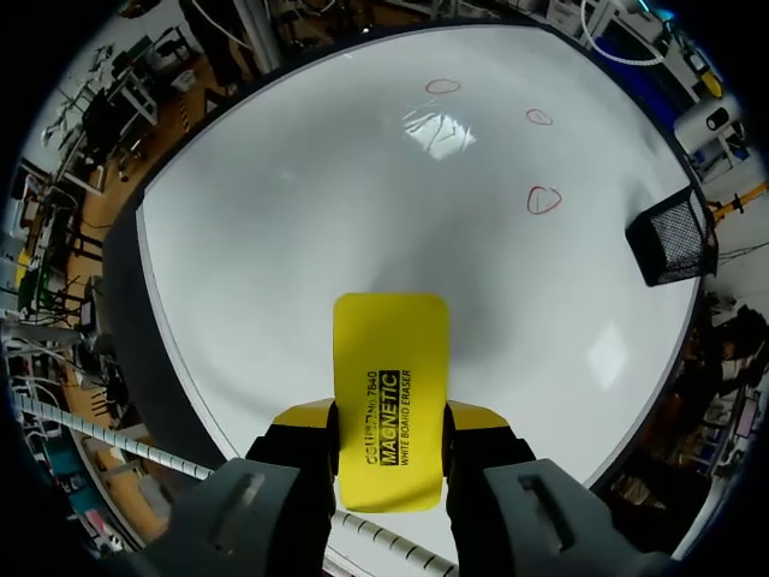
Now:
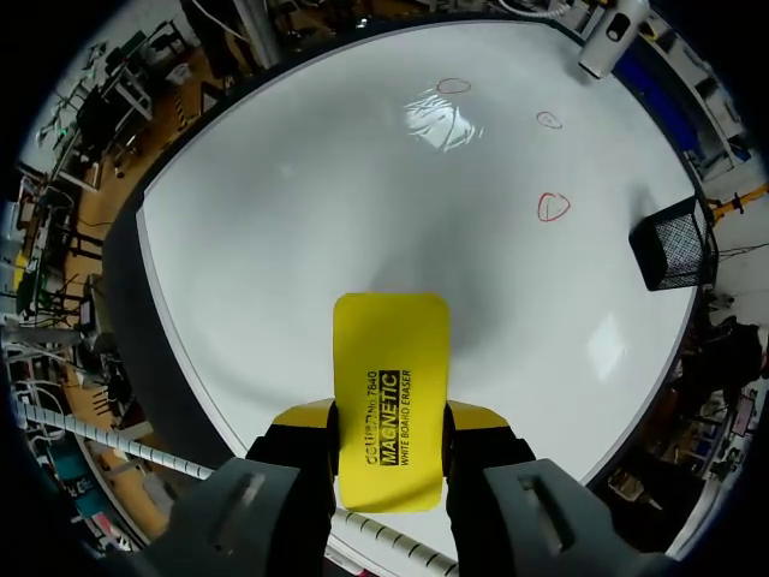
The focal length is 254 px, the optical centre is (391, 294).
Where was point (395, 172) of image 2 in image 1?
[386, 172]
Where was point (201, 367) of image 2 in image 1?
[195, 370]
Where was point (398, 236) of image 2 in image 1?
[390, 234]
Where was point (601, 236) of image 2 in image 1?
[597, 229]
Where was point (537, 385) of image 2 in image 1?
[539, 383]
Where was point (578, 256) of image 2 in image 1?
[574, 250]
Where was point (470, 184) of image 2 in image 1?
[461, 182]
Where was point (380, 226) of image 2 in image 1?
[372, 225]
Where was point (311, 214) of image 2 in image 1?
[304, 216]
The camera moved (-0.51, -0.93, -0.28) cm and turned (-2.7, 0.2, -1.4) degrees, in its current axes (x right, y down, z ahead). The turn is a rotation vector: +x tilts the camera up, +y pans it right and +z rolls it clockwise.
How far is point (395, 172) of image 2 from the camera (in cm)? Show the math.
Same point in image 1: (386, 172)
Lens distortion: too large to triangulate
Estimated depth ≈ 18.3 cm
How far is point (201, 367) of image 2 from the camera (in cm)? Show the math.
Same point in image 1: (195, 370)
Lens distortion: too large to triangulate
Estimated depth ≈ 16.9 cm
